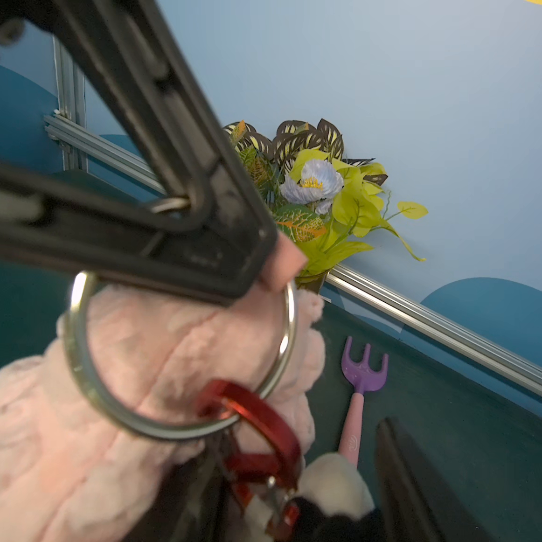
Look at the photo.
1. Rebuilding this photo as paper cutout layers, should the red metal clasp near (x=262, y=476) be placed in front of the decoration near (x=328, y=201)? Answer in JSON.
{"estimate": "yes"}
2. Suppose someone stood far beyond both objects, looking straight back toward the camera. Which would be farther from them, the red metal clasp near (x=262, y=476) or the decoration near (x=328, y=201)? Answer in JSON.
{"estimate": "the red metal clasp"}
